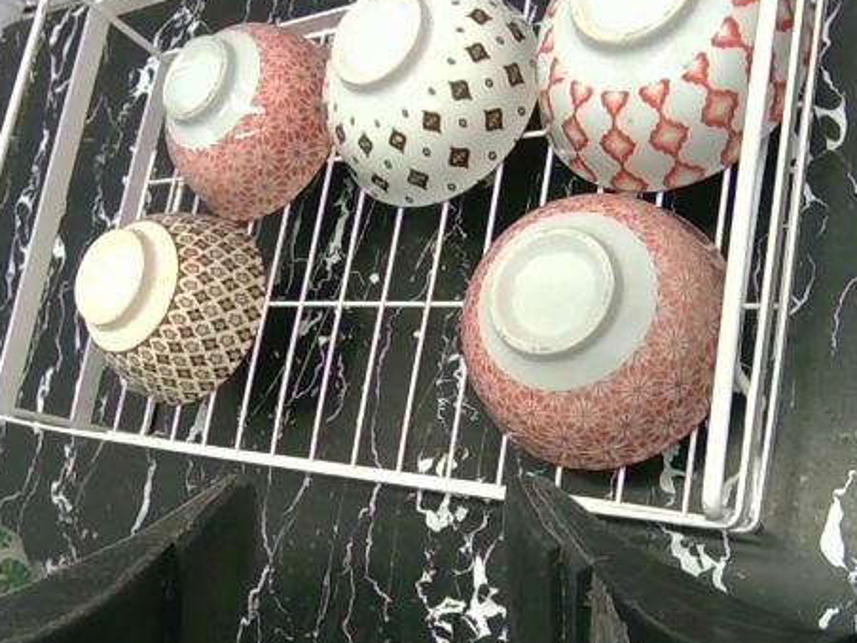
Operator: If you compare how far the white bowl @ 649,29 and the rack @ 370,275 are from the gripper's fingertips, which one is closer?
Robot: The white bowl
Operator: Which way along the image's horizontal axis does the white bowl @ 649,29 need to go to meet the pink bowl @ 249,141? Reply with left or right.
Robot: Left
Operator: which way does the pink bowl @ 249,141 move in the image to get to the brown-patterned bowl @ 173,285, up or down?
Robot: Down
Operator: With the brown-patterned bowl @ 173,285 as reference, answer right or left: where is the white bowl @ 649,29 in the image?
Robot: Right
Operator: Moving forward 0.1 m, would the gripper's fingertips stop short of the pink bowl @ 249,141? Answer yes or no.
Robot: Yes
